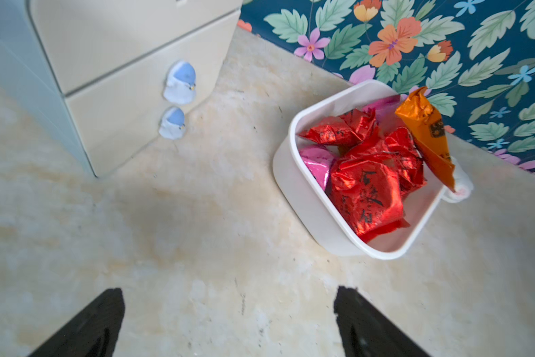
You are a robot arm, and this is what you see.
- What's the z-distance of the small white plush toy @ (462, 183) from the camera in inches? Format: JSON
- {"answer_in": 13.4}
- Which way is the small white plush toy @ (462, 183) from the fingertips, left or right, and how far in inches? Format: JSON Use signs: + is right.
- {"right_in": 13.5}
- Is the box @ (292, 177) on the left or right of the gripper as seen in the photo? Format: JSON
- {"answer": "right"}
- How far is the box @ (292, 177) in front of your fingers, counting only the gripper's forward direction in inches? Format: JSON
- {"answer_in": 5.9}
